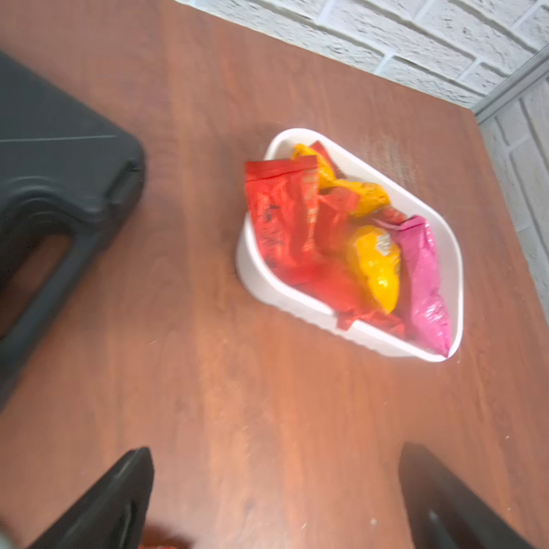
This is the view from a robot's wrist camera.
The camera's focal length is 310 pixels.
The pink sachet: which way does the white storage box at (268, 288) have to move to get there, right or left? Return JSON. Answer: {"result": "right"}
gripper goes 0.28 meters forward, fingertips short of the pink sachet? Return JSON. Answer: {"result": false}
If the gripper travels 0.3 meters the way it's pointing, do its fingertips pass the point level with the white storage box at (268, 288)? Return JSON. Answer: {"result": true}
